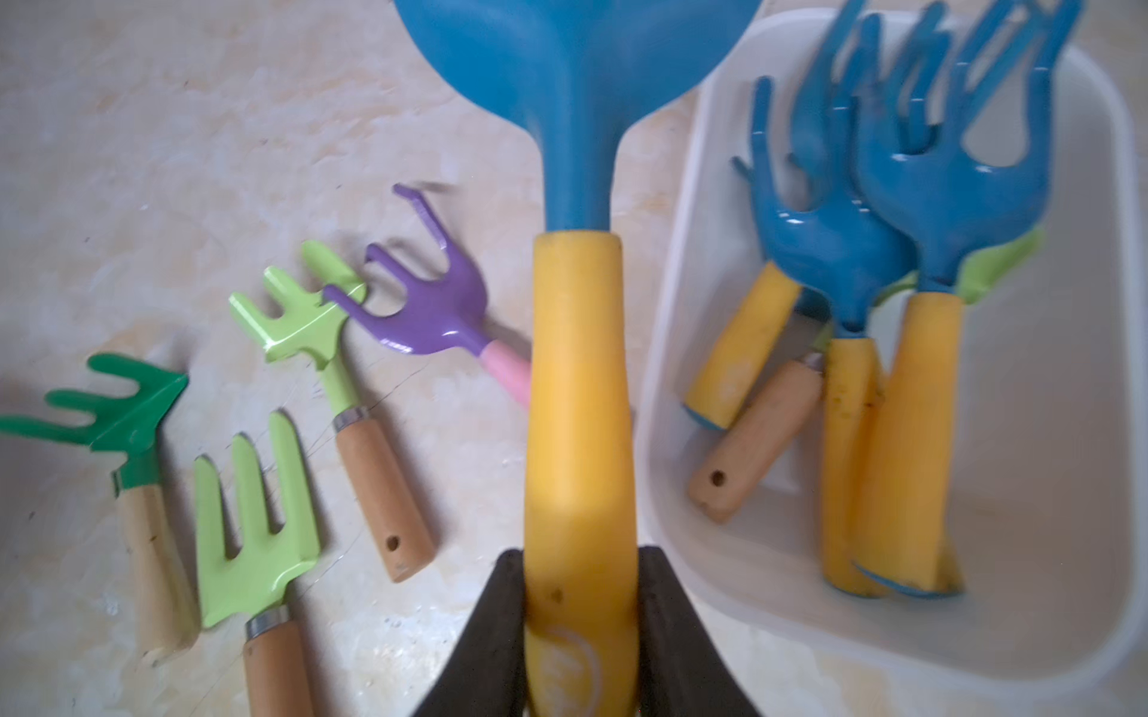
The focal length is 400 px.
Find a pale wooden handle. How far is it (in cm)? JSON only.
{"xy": [396, 524], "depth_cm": 20.0}
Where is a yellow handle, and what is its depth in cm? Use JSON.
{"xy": [743, 347], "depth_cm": 18.3}
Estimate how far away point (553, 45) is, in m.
0.08
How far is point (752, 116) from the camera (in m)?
0.18
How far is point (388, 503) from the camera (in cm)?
20.4
